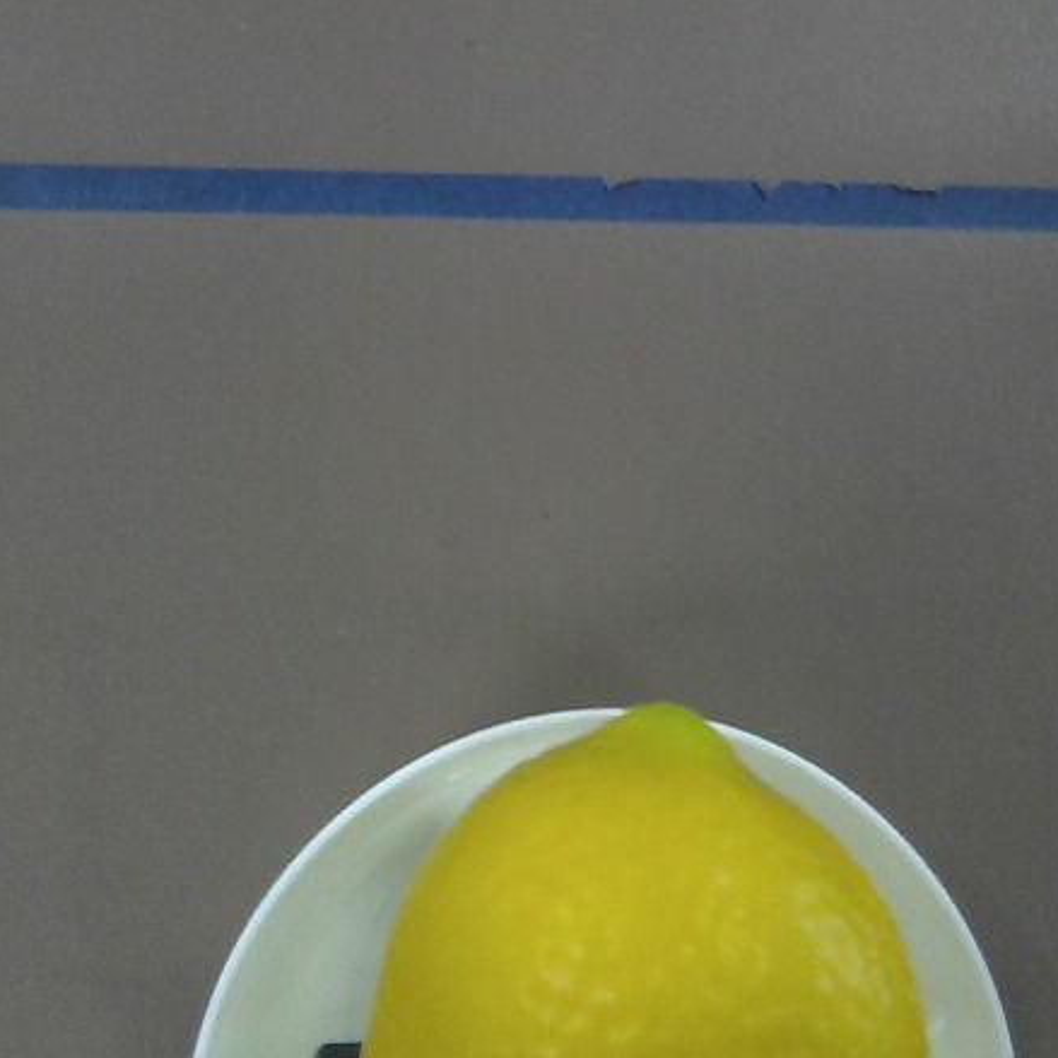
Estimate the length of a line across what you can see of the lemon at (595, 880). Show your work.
Real size: about 5.8 cm
Endpoints: (413, 880), (868, 880)
Size in pixels = 868 - 413 = 455 px
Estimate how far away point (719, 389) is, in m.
0.23
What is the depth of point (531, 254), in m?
0.23
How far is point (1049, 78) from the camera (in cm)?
24.0
